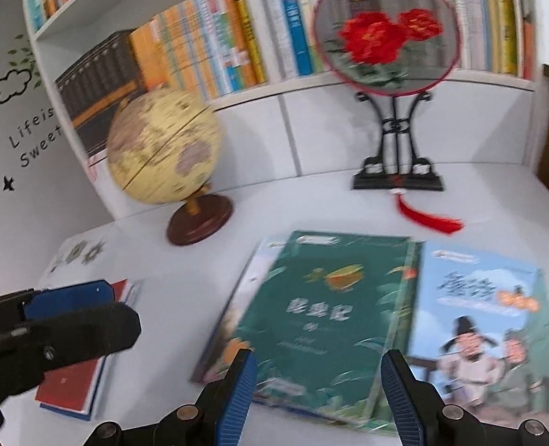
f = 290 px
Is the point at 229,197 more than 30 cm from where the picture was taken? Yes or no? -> Yes
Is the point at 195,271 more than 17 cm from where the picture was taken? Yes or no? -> Yes
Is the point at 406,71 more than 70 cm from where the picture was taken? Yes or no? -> No
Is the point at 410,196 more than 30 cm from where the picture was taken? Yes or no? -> Yes
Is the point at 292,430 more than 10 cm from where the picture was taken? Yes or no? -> Yes
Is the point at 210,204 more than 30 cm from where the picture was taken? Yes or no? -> Yes
